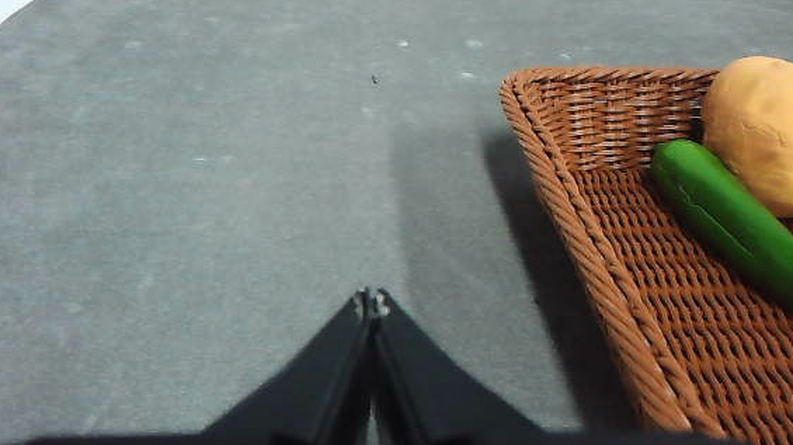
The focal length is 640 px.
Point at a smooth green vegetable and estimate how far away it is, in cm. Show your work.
Location: (702, 191)
Edge pixels: (713, 250), (759, 204)
Span in the image = √((759 - 713)² + (250 - 204)²) = 65 px
Physical span ≈ 3.0 cm
Distance = focal length × physical span / span in the image = 640 × 3.0 / 65 = 29.5 cm
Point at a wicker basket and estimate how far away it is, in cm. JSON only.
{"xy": [712, 357], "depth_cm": 26.2}
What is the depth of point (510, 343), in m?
0.283
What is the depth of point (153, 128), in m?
0.433
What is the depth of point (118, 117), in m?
0.445
